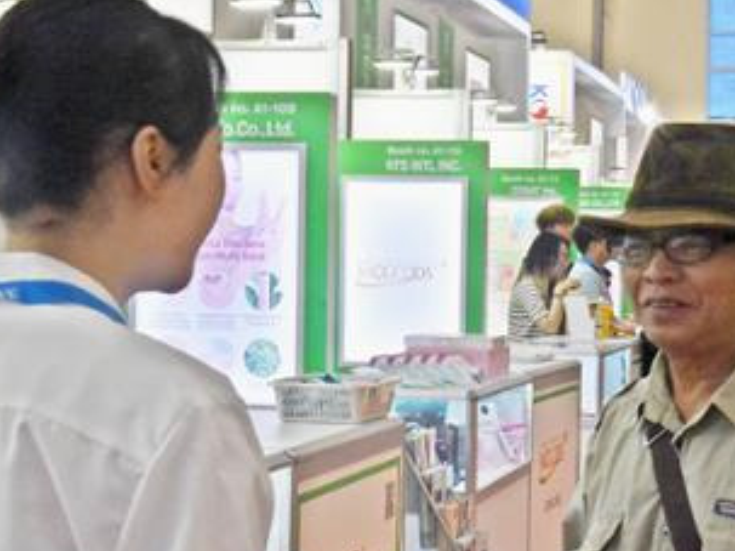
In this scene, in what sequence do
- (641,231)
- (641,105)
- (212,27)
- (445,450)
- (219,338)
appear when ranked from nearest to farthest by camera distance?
(641,231) → (445,450) → (219,338) → (212,27) → (641,105)

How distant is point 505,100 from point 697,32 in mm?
8959

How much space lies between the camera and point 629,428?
2015 millimetres

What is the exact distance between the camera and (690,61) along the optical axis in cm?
2311

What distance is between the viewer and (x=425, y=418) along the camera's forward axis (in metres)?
4.15

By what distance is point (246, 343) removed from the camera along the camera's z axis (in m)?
6.30

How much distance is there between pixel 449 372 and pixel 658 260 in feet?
7.53

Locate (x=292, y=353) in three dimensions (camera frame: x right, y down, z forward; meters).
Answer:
(-0.29, 0.30, 6.22)

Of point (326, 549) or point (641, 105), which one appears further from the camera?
point (641, 105)

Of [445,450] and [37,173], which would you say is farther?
[445,450]

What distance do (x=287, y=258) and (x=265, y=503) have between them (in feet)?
16.5

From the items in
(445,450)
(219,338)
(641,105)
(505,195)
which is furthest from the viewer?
(641,105)

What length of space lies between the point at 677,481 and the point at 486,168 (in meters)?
6.38

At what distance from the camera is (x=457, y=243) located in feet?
26.7

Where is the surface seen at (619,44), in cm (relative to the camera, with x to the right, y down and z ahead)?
(372, -339, 2349)

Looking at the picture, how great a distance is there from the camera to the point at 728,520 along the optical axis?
1813mm

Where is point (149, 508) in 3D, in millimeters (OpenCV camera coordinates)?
(-156, 166, 1146)

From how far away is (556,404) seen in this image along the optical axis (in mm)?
5292

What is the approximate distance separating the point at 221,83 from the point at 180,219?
15 cm

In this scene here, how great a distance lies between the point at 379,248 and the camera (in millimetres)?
8251

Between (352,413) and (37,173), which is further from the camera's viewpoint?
(352,413)

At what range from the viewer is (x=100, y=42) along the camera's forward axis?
1.26 metres

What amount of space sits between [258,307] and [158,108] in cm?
501
